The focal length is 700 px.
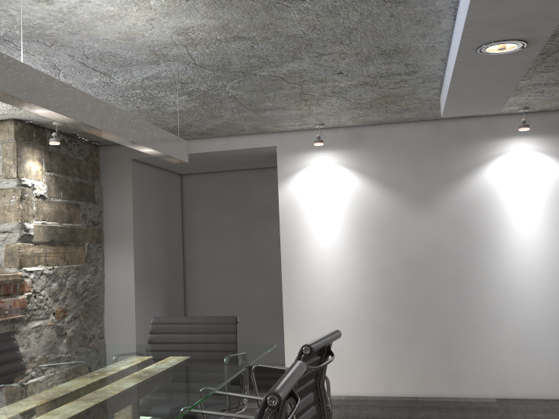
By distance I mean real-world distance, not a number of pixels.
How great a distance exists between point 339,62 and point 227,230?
12.3ft

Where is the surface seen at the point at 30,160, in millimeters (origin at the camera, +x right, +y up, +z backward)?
(-1783, 351, -4871)

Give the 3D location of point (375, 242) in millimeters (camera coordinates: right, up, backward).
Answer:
(760, -258, -5603)

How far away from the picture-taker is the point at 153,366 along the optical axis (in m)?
2.81

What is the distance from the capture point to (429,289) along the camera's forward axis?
5514mm

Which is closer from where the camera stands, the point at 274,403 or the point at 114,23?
the point at 274,403

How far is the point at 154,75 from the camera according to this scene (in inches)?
149

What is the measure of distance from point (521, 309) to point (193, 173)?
351 cm

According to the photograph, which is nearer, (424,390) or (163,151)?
(163,151)

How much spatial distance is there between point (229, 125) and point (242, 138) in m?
0.47

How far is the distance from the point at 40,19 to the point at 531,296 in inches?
162

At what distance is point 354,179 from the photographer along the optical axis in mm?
5658

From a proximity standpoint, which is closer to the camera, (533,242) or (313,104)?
(313,104)

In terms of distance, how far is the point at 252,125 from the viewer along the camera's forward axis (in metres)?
5.46

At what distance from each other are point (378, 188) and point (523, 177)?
1.08m

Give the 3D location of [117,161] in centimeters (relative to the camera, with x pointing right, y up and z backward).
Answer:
(-143, 42, -604)

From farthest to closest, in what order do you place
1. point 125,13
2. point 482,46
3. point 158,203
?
point 158,203 > point 482,46 > point 125,13

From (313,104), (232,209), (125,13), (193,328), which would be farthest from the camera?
(232,209)

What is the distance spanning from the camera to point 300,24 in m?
3.06

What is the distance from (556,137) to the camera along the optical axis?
540 centimetres

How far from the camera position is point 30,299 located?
477 centimetres

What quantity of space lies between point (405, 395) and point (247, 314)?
83.9 inches

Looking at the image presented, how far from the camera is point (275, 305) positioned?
23.3ft
